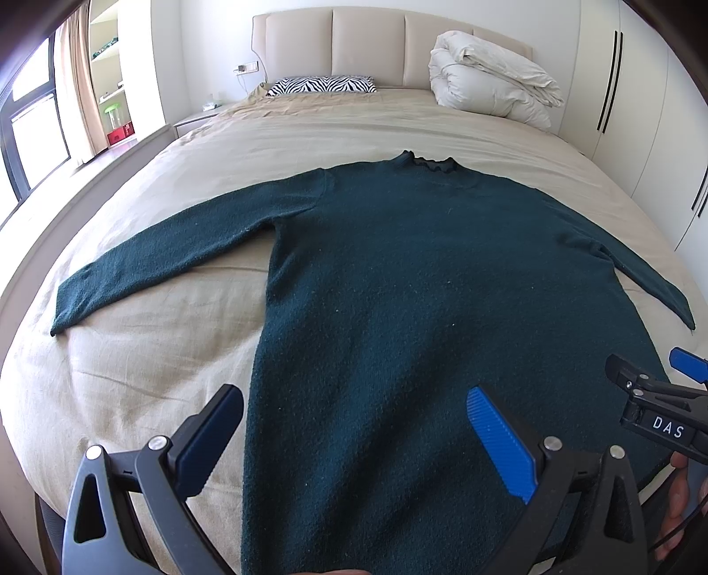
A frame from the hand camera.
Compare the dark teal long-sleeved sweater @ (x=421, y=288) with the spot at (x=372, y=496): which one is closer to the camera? spot at (x=372, y=496)
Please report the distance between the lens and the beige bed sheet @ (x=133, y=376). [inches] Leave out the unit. 6.3
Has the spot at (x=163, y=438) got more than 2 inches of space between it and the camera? yes
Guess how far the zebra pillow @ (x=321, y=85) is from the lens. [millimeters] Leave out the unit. 997
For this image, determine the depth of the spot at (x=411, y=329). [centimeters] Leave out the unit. 18.4
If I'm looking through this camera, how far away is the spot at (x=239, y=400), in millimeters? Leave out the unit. 103
